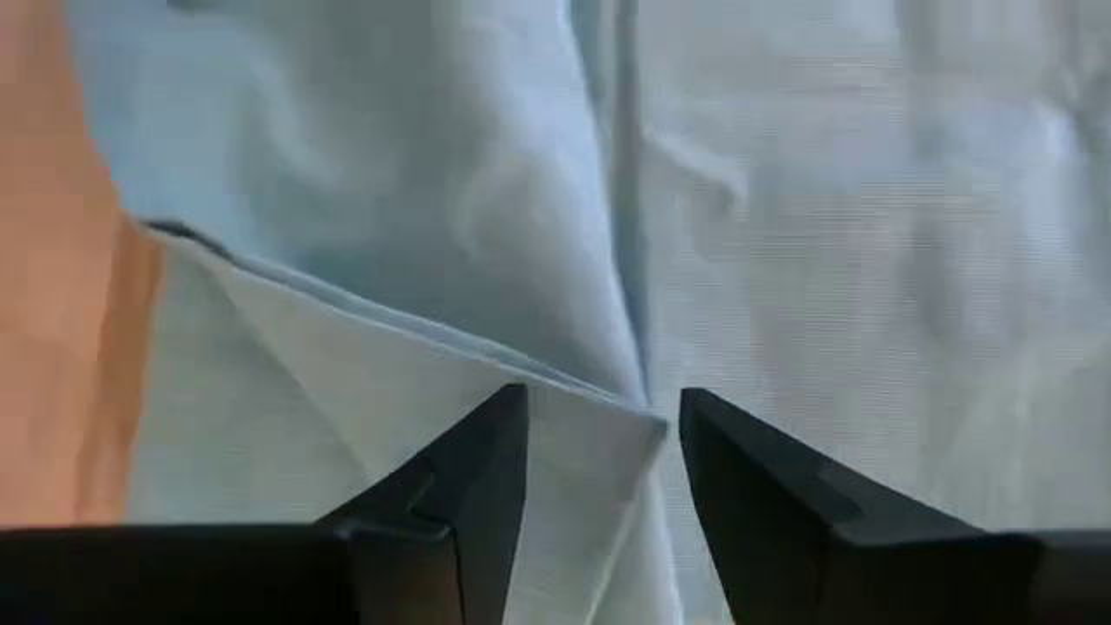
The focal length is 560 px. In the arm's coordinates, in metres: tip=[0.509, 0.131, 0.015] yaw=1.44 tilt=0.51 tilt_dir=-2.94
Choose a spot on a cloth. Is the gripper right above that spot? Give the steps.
Cloth: at (627, 200)
Spot straight below the gripper: (616, 408)
Offset right in the image ≈ 0.003 m
Offset up in the image ≈ 0.048 m
Image right, in the arm's axes = (cos(yaw), sin(yaw)) = (cos(1.44), sin(1.44)) = (0.130, 0.991)
Image up, in the arm's axes = (-sin(yaw), cos(yaw)) = (-0.991, 0.130)
Move = offset right × image right + offset up × image up = 0.003 × (0.130, 0.991) + 0.048 × (-0.991, 0.130) = (-0.047, 0.009) m
New position = tip + move = (0.509, 0.131) + (-0.047, 0.009) = (0.462, 0.140) m
Distance to move = √((-0.047)² + 0.009²) = 0.048 m
Lined up (within 0.02 m)? 0.048 ≥ 0.02, so no
